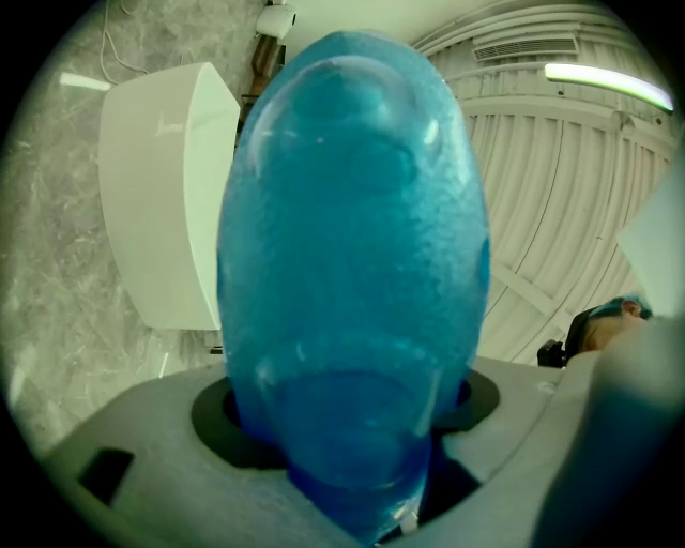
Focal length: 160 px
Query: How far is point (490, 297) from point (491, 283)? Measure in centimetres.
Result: 14.5 centimetres
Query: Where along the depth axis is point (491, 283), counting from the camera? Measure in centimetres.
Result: 132.7 centimetres
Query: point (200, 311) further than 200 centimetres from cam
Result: no
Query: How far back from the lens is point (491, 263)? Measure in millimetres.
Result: 1337 millimetres
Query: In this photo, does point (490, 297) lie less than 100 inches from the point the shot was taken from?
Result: yes
